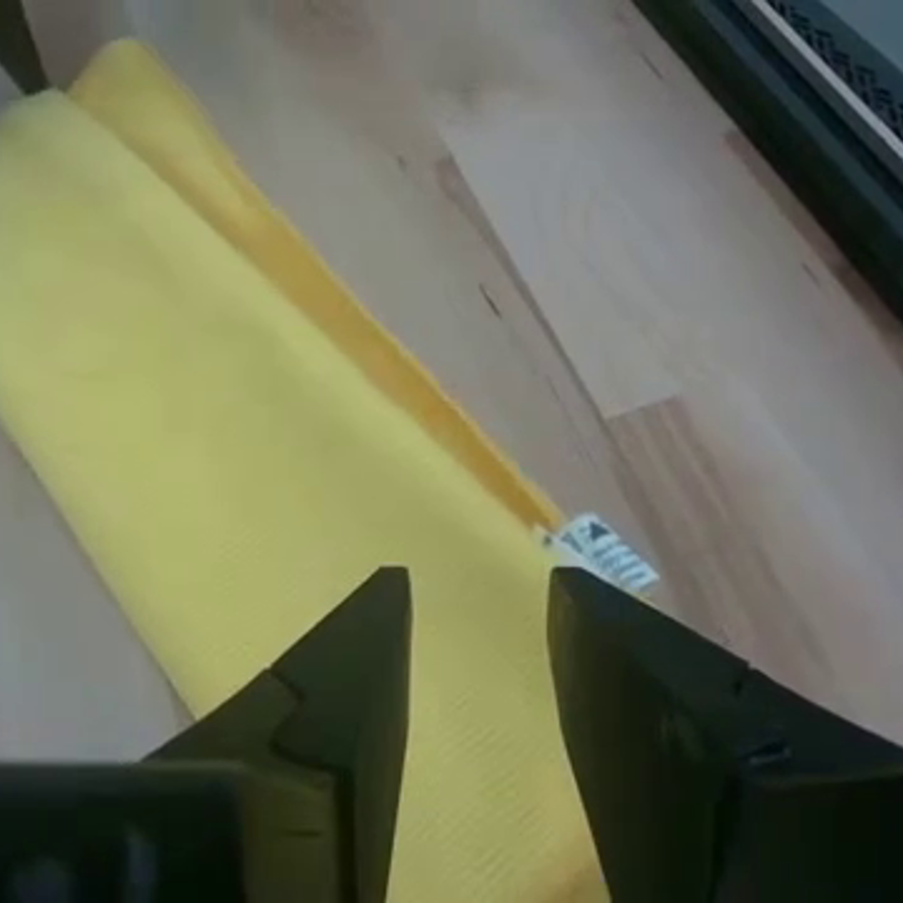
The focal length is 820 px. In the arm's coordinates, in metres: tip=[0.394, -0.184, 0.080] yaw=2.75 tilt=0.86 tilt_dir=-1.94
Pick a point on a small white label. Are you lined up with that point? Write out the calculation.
Small white label: pixel (590, 548)
Spot straight below the gripper: (457, 720)
Error right in the picture ≈ 0.034 m
Error up in the picture ≈ 0.042 m
Picture right, in the arm's axes = (cos(yaw), sin(yaw)) = (cos(2.75), sin(2.75)) = (-0.924, 0.382)
Picture up, in the arm's axes = (-sin(yaw), cos(yaw)) = (-0.382, -0.924)
Move = error right × picture right + error up × picture up = 0.034 × (-0.924, 0.382) + 0.042 × (-0.382, -0.924) = (-0.047, -0.026) m
New position = tip + move = (0.394, -0.184) + (-0.047, -0.026) = (0.347, -0.210) m
Length of the move = √((-0.047)² + (-0.026)²) = 0.054 m
Lined up (within 0.02 m)? 0.054 ≥ 0.02, so no
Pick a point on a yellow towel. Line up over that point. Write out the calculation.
Yellow towel: pixel (257, 455)
Spot straight below the gripper: (457, 720)
Error right in the picture ≈ -0.052 m
Error up in the picture ≈ 0.067 m
Picture right, in the arm's axes = (cos(yaw), sin(yaw)) = (cos(2.75), sin(2.75)) = (-0.924, 0.382)
Picture up, in the arm's axes = (-sin(yaw), cos(yaw)) = (-0.382, -0.924)
Move = error right × picture right + error up × picture up = -0.052 × (-0.924, 0.382) + 0.067 × (-0.382, -0.924) = (0.022, -0.082) m
New position = tip + move = (0.394, -0.184) + (0.022, -0.082) = (0.416, -0.266) m
Length of the move = √(0.022² + (-0.082)²) = 0.085 m
Lined up to begin with (within 0.02 m)? 0.085 ≥ 0.02, so no
